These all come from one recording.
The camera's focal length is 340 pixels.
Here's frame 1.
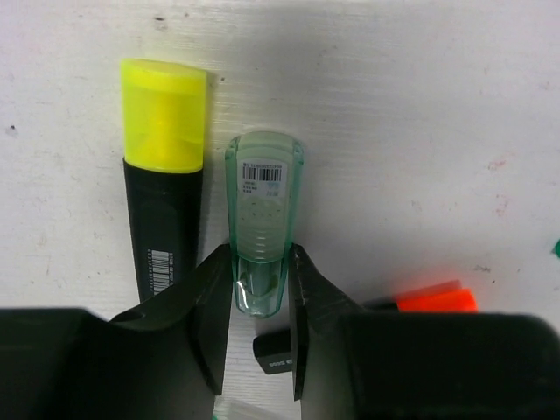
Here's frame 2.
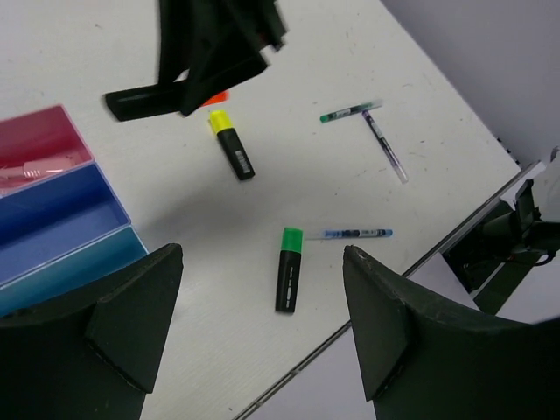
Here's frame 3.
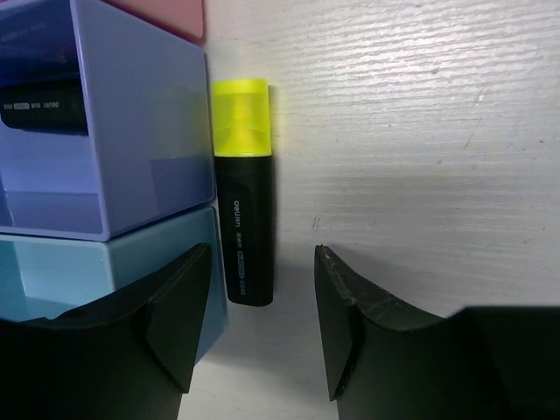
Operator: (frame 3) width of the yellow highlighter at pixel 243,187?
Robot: roughly 3 cm
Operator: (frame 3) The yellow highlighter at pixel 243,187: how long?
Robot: 10 cm.
